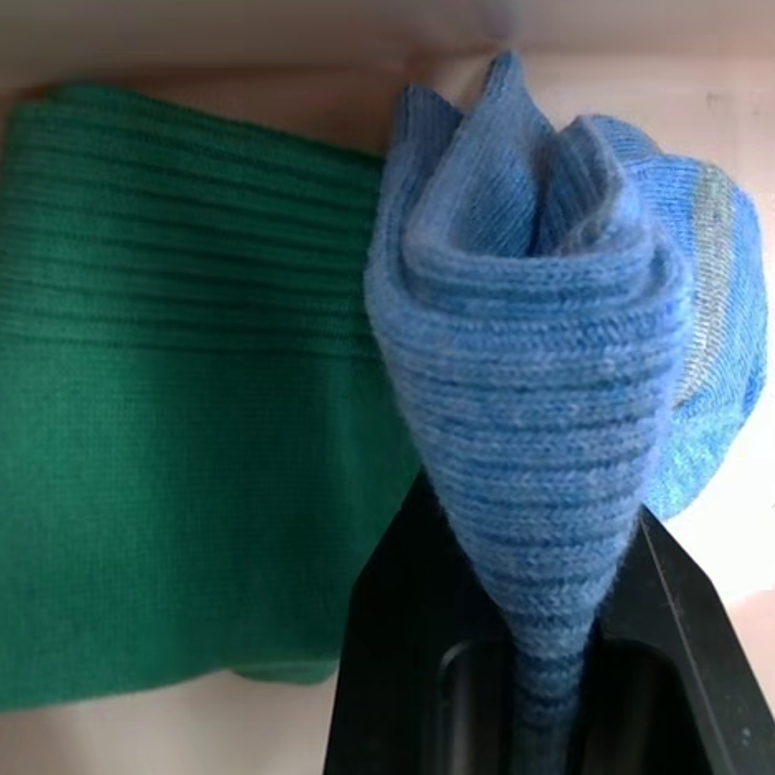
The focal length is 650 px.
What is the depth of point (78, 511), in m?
0.086
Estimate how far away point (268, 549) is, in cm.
9.6
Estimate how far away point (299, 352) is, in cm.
9.3
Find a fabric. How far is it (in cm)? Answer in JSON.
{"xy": [180, 468], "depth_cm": 9.0}
